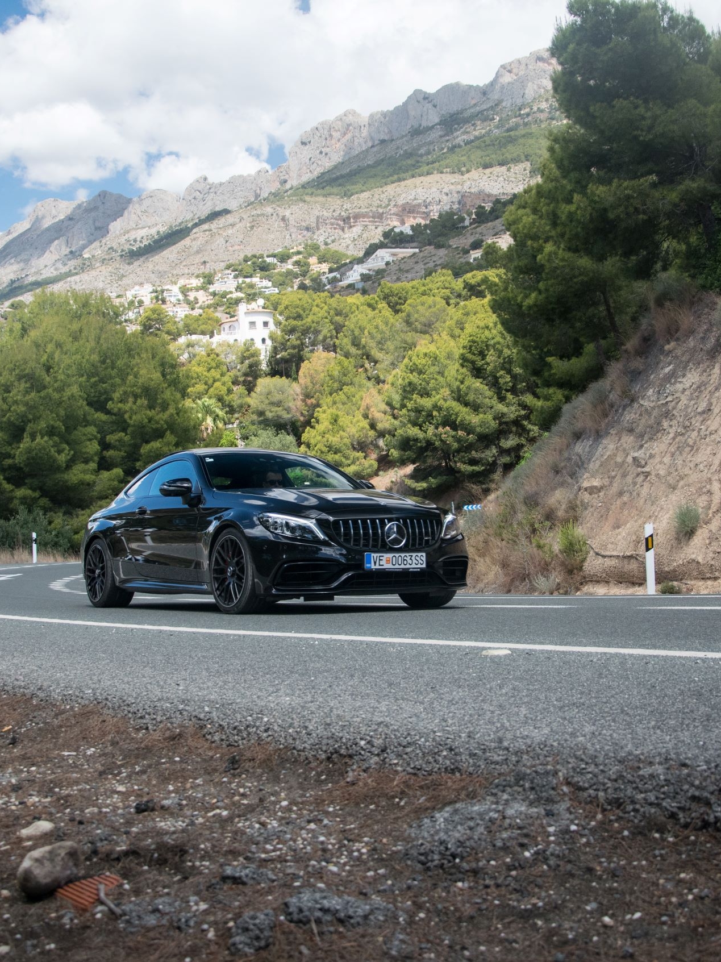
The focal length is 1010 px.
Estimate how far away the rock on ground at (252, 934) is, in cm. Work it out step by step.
Edge pixels: (232, 932), (273, 932)
Real size ≈ 9.5 cm
Size in pixels = 273 - 232 = 41 px
Depth = focal length × real size / size in pixels = 1010 × 9.5 / 41 = 234.0 cm
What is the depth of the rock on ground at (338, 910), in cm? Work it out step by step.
Edge pixels: (284, 904), (393, 911)
Real size ≈ 26.1 cm
Size in pixels = √((393 - 284)² + (911 - 904)²) = 109 px
Depth = focal length × real size / size in pixels = 1010 × 26.1 / 109 = 241.8 cm
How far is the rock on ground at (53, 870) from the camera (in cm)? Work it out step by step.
Edge pixels: (18, 885), (81, 853)
Real size ≈ 18.9 cm
Size in pixels = √((81 - 18)² + (885 - 853)²) = 71 px
Depth = focal length × real size / size in pixels = 1010 × 18.9 / 71 = 268.9 cm
